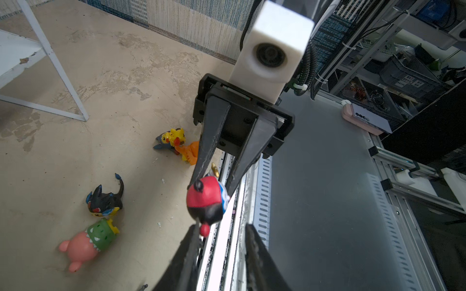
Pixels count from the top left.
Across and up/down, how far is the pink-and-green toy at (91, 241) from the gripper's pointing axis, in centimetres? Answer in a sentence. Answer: It's 19.3 centimeters left and 14.6 centimeters down.
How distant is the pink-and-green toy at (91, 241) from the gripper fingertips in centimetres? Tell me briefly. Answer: About 25.9 centimeters straight-line.
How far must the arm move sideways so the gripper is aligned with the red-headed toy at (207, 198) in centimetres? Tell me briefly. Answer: About 0.9 centimeters left.
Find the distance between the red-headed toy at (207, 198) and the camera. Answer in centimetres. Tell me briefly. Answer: Depth: 10.0 centimeters.
